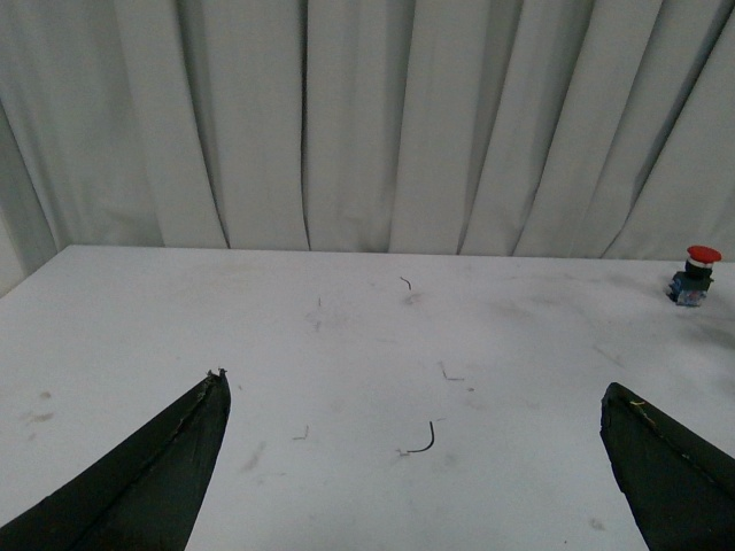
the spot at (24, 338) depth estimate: 50.4 centimeters
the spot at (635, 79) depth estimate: 54.4 centimeters
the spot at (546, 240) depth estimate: 68.4 centimeters
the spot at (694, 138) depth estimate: 58.4 centimeters
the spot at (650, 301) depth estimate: 61.4 centimeters
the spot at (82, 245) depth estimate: 69.2 centimeters
